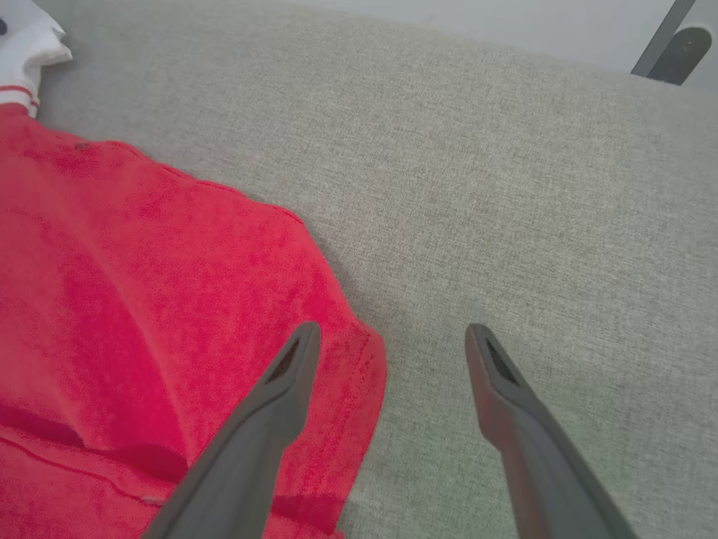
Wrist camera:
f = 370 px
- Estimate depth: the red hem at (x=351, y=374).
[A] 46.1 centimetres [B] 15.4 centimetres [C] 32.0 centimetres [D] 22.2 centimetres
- B
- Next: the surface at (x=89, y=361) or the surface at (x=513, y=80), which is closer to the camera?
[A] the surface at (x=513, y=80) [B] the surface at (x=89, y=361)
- B
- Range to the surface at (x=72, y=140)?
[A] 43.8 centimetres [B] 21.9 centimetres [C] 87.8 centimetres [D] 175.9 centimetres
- B
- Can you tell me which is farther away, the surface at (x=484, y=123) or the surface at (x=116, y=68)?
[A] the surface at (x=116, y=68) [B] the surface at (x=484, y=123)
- A
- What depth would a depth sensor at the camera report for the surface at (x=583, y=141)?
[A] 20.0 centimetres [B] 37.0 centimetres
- A
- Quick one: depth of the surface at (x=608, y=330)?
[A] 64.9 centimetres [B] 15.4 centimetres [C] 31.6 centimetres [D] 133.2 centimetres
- B
